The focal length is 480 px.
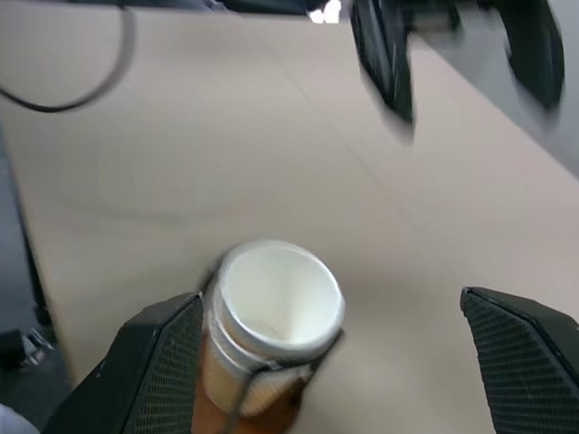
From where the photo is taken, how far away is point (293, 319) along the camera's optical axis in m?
0.295

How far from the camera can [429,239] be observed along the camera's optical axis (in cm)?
55.0

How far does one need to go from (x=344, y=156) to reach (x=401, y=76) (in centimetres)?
38.8

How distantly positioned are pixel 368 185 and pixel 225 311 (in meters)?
0.352

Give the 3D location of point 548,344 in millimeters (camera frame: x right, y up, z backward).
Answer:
(41, -20, -74)

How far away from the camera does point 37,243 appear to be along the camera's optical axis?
1.286 ft

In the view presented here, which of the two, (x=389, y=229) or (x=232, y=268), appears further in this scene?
(x=389, y=229)

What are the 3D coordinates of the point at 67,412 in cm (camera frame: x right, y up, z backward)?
(-3.0, -2.6, -6.1)

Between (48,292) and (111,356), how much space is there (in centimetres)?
33.7

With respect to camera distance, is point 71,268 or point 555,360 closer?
point 555,360

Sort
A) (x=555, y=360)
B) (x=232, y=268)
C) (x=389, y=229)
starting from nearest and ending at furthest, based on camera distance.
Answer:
(x=555, y=360) → (x=232, y=268) → (x=389, y=229)

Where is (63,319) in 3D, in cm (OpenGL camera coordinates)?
(-17.1, -7.7, -35.2)

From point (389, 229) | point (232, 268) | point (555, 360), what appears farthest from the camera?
point (389, 229)

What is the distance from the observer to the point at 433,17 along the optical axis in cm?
23.8

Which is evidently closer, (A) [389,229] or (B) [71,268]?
(B) [71,268]

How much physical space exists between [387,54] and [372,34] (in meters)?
0.014

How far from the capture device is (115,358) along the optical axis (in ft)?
0.232

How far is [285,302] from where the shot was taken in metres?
0.299

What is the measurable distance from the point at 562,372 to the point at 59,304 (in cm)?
36.5

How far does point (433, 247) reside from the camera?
0.543 meters

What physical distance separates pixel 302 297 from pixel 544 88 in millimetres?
173

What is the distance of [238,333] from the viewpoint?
0.264 meters

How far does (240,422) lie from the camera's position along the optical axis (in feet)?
1.083
